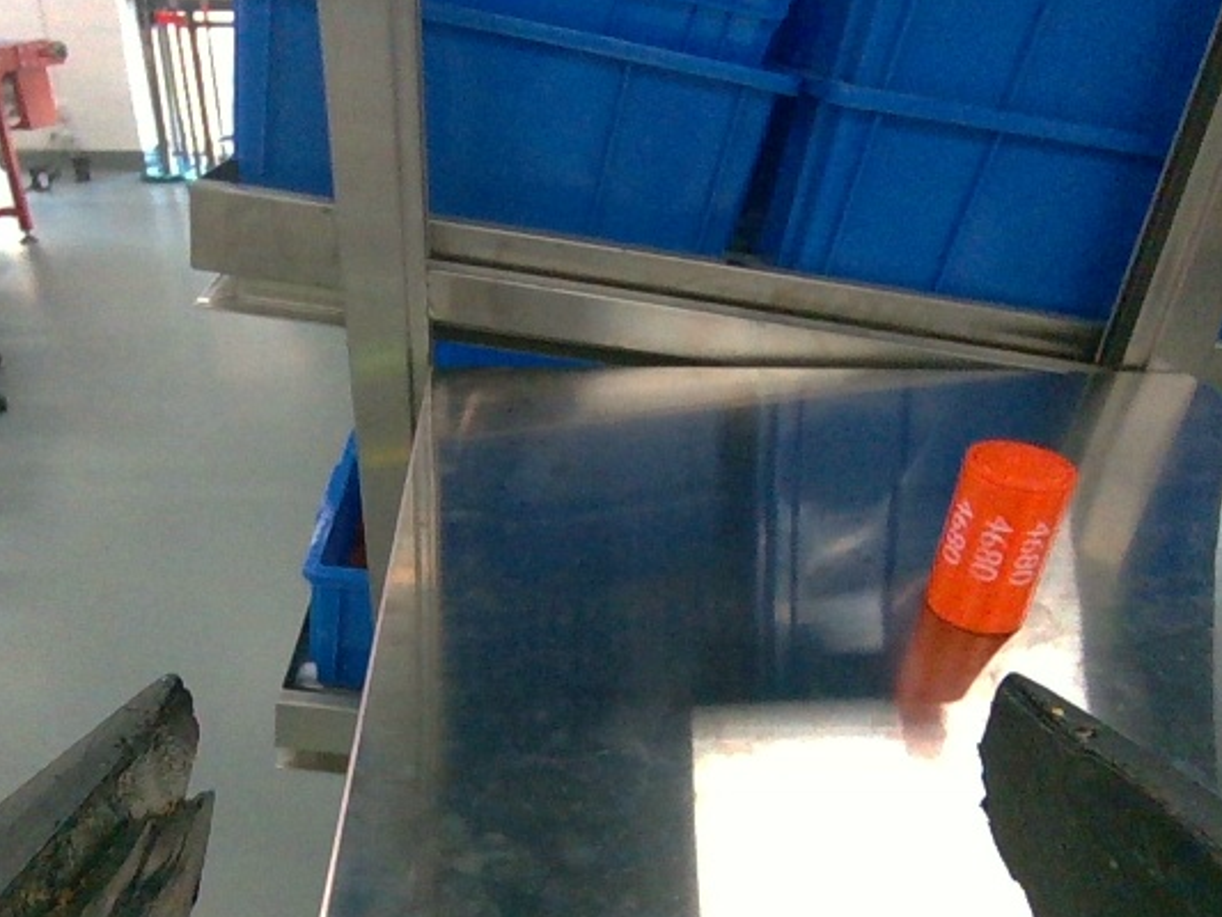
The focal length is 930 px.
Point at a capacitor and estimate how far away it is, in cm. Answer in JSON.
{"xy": [1000, 537], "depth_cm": 42.3}
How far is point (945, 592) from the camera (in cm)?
45.4
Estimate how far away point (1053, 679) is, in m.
0.421
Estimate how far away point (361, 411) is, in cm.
76.2
